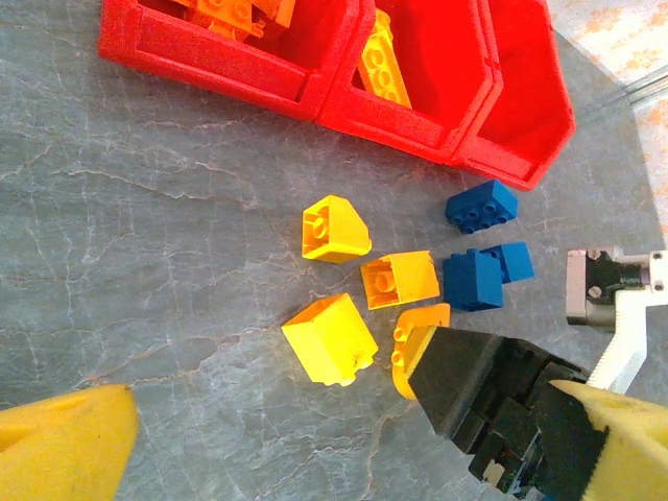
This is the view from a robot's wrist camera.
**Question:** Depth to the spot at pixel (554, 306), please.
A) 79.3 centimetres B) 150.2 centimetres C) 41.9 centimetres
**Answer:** C)

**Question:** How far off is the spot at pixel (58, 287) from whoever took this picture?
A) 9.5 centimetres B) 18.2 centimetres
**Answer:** B)

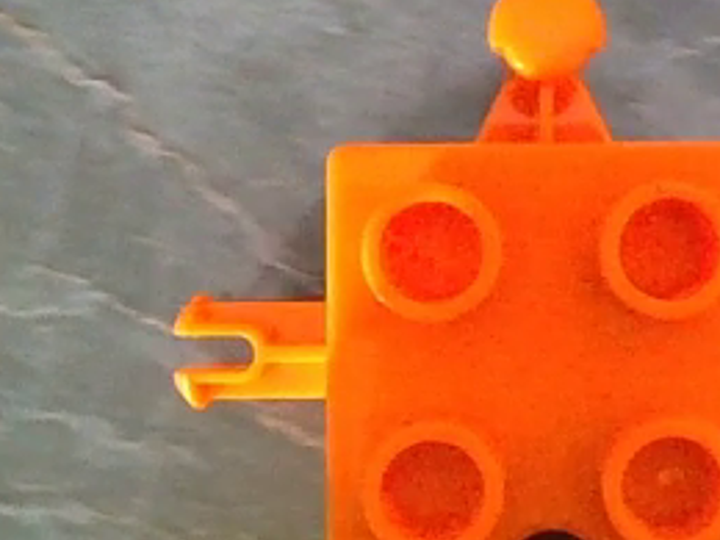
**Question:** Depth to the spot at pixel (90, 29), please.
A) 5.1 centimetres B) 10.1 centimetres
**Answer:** B)

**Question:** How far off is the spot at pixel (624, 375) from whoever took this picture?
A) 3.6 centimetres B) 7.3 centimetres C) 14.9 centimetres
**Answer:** B)

